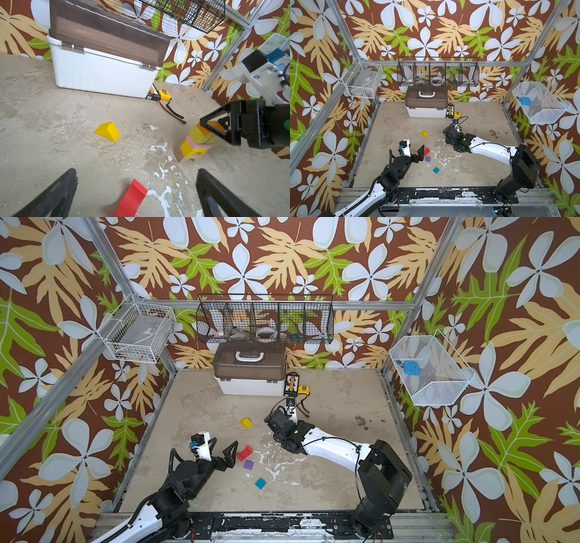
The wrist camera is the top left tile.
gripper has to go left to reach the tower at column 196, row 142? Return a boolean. False
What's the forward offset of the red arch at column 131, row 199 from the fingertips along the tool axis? 59mm.
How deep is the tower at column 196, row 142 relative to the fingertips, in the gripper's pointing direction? 147mm.
